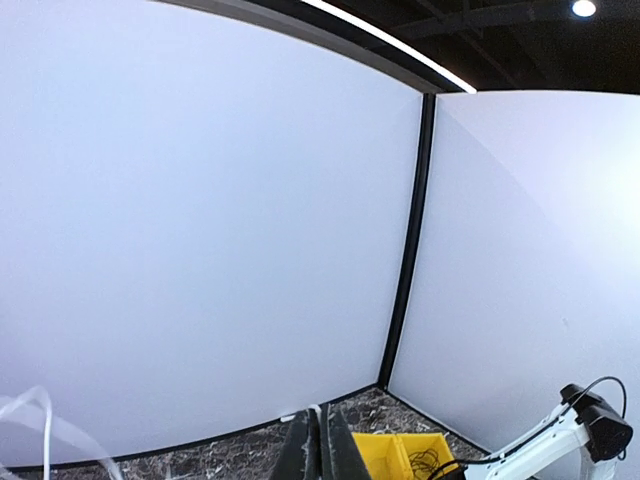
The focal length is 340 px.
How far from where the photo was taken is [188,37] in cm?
52.6

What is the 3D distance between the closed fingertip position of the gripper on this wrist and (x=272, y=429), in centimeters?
81.8

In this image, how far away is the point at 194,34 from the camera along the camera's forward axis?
53.1 centimetres

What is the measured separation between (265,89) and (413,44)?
2.760m

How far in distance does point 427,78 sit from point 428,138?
278.8 cm

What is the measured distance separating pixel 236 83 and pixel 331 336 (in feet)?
2.197

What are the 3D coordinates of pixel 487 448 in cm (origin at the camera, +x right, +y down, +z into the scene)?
(50.5, 59.4, 77.4)

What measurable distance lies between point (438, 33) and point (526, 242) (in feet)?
8.404

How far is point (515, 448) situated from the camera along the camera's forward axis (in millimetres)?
352

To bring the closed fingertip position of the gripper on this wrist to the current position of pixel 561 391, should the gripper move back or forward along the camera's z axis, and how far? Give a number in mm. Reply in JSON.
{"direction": "forward", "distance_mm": 289}

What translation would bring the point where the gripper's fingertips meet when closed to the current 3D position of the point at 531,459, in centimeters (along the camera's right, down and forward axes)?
(28.5, 23.0, 22.8)

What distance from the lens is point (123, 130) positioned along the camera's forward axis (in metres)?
0.505

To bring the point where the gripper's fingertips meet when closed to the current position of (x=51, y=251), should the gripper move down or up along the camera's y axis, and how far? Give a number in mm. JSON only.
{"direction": "up", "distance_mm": 37}

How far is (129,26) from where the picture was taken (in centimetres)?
45.7

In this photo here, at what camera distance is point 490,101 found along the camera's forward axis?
30.99 inches

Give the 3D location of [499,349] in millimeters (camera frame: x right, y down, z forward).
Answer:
(495, 284, 783)

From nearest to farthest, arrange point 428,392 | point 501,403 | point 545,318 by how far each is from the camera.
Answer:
point 545,318 < point 501,403 < point 428,392

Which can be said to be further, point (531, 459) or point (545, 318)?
point (545, 318)

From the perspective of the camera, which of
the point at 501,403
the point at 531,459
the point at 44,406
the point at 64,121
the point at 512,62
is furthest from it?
the point at 512,62

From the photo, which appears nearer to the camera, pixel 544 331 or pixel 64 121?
pixel 64 121

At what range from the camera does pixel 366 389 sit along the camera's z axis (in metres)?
1.026

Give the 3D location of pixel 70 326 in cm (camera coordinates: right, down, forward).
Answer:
(-44.1, 15.5, 50.7)

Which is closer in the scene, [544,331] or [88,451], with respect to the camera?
[88,451]

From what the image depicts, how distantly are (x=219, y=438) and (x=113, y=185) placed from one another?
620mm

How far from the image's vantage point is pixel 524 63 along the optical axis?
9.004ft

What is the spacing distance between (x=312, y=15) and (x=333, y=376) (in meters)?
2.828

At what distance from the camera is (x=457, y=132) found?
0.881m
